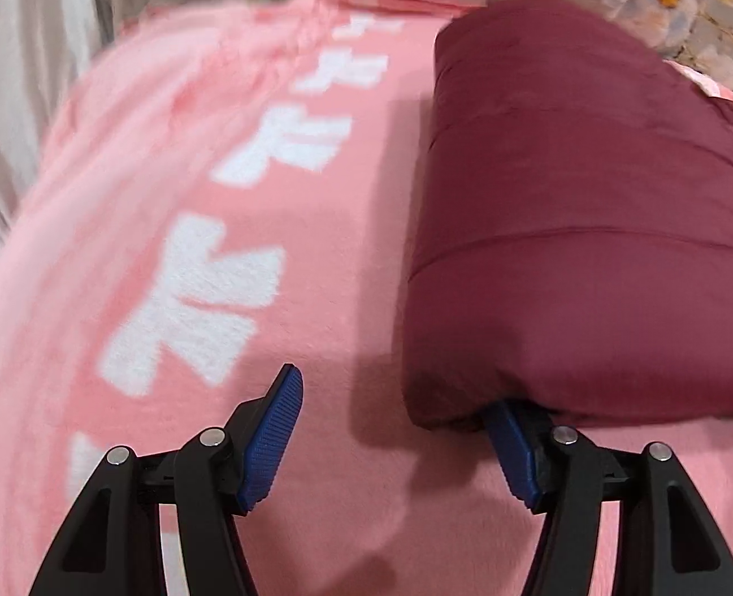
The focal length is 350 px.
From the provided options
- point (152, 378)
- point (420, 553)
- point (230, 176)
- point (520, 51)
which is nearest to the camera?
point (420, 553)

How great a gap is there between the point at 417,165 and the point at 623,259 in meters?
0.167

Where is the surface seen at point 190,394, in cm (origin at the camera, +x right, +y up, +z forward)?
(-7.8, -4.4, 13.6)

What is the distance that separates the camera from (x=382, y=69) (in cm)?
31.3

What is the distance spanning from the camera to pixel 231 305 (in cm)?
16.1

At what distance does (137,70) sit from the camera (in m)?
0.284

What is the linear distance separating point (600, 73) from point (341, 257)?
0.518 feet

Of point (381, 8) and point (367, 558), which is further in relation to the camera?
point (381, 8)

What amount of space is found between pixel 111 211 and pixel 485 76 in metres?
0.287

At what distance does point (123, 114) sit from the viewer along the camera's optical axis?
0.283 m

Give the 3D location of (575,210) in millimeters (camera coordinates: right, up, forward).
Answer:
(57, 23, 81)

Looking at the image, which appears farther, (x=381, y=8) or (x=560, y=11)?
(x=381, y=8)

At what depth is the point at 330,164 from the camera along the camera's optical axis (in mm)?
223

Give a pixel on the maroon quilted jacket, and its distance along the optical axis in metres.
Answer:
(583, 225), 0.079 metres

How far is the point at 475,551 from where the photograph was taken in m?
0.093

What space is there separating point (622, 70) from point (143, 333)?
0.278 metres

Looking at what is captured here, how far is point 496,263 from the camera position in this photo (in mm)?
86

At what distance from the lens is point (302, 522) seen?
105mm
